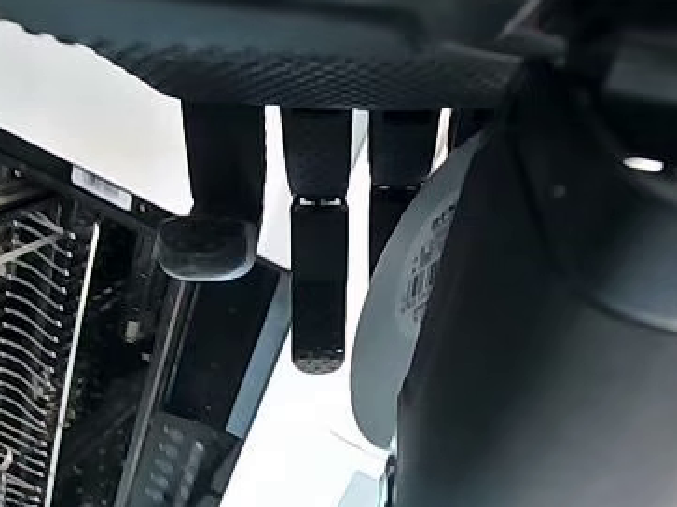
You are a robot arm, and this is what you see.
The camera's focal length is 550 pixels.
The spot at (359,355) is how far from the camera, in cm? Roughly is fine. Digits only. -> 11
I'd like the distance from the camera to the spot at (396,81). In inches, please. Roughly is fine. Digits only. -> 3
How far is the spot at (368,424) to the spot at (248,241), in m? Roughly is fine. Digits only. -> 0.05
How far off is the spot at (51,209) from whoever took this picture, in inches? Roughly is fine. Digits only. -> 21
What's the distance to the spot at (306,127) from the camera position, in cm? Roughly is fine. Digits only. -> 14
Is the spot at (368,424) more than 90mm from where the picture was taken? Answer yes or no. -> Yes
